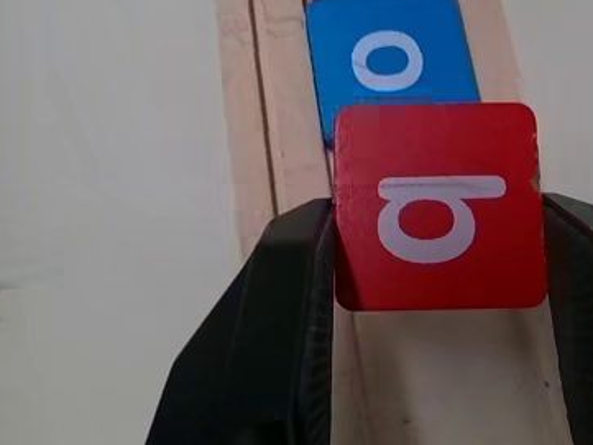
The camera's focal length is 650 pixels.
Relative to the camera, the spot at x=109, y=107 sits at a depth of 0.147 m.
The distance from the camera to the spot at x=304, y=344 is 0.069 m.
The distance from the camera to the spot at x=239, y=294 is 0.075 m.
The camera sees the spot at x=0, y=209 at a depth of 0.149 m.
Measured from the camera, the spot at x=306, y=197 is 0.124 m away.
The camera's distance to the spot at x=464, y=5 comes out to 0.132 m.
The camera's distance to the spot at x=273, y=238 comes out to 0.084 m.
